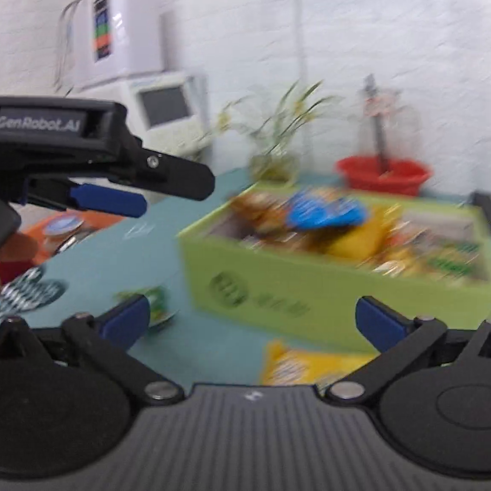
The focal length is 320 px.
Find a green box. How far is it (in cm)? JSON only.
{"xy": [306, 295], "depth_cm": 25.0}
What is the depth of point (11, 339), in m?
0.065
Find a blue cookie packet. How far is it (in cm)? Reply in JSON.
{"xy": [310, 211], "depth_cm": 28.4}
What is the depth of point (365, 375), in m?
0.062
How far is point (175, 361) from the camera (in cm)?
26.2
